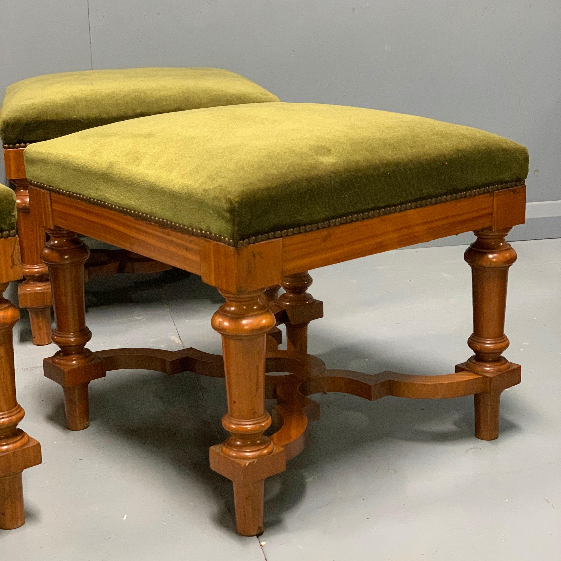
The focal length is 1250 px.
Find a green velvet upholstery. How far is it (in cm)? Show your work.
Position in the image: (272, 163)
Endpoints: (27, 170), (525, 160)
Apparent size = sqrt((525 - 27)**2 + (170 - 160)**2) = 498 px
Actual size ~ 67.7 cm
Depth = focal length * actual size / apparent size = 1250 * 67.7 / 498 = 169.9 cm
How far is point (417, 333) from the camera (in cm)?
247.9
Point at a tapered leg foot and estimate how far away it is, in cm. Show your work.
Position in the image: (490, 326)
Endpoints: (488, 439), (490, 230)
Apparent size = sqrt((490 - 488)**2 + (439 - 230)**2) = 209 px
Actual size ~ 32.2 cm
Depth = focal length * actual size / apparent size = 1250 * 32.2 / 209 = 192.6 cm
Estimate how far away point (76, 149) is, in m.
1.82
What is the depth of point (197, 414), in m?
2.08
